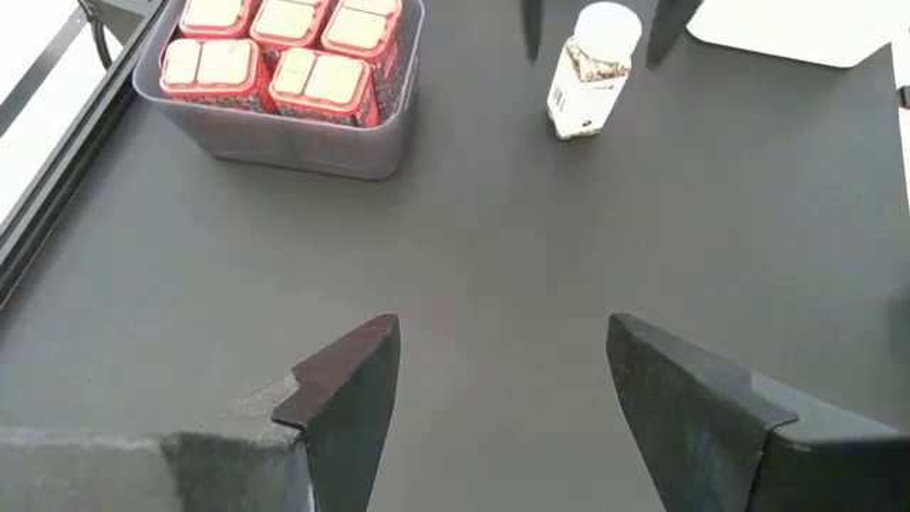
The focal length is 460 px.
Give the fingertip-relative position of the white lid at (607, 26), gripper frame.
right: 94 mm, then up: 101 mm, then forward: 264 mm

